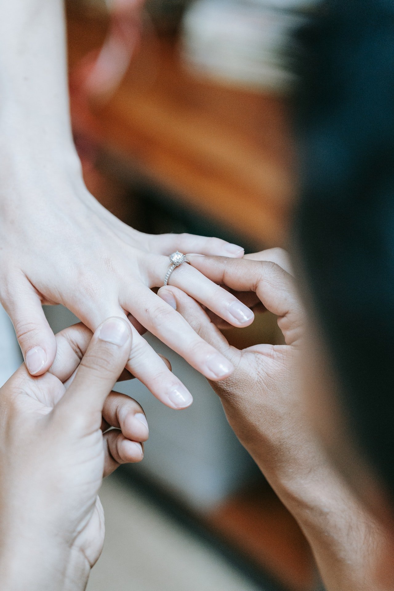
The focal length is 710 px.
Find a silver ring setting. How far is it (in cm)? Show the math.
Position in the image: (174, 263)
Edges: (164, 286), (181, 252)
Apparent size = √((181 − 164)² + (286 − 252)²) = 38 px
Actual size ≈ 1.9 cm
Depth = focal length × actual size ÷ apparent size = 710 × 1.9 ÷ 38 = 35.5 cm
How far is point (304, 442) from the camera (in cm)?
32.5
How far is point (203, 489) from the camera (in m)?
0.534
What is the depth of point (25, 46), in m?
0.388
